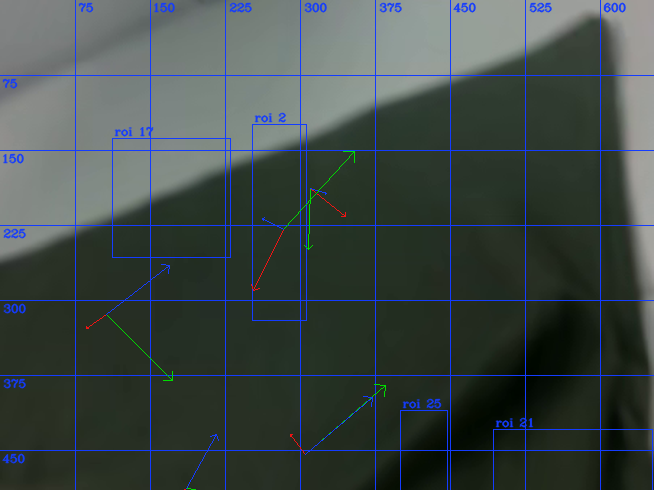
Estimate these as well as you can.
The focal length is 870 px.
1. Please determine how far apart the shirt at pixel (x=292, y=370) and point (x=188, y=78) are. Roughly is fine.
around 0.48 meters
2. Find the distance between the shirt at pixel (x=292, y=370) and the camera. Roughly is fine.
around 0.44 meters
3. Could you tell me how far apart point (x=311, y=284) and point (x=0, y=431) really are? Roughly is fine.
around 0.22 meters
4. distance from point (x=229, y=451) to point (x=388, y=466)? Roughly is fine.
around 0.09 meters
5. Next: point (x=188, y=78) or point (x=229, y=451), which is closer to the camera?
point (x=229, y=451)
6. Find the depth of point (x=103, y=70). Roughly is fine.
around 1.03 meters
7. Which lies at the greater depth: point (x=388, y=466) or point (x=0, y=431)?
point (x=0, y=431)
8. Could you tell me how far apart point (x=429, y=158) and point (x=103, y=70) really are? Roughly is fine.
around 0.63 meters
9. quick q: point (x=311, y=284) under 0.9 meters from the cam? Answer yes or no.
yes
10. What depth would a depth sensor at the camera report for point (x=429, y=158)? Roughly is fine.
around 0.52 meters
